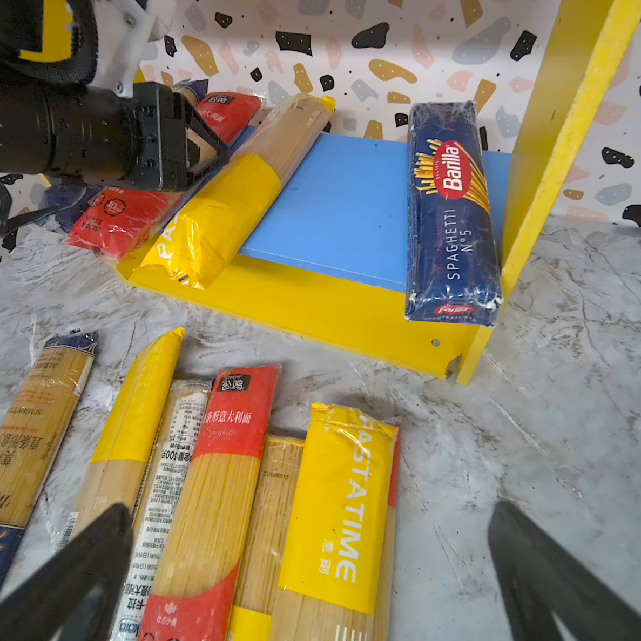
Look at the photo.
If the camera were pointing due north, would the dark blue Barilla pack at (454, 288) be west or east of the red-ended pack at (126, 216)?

East

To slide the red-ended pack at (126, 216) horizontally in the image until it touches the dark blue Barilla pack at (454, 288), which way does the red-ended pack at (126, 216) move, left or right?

Right

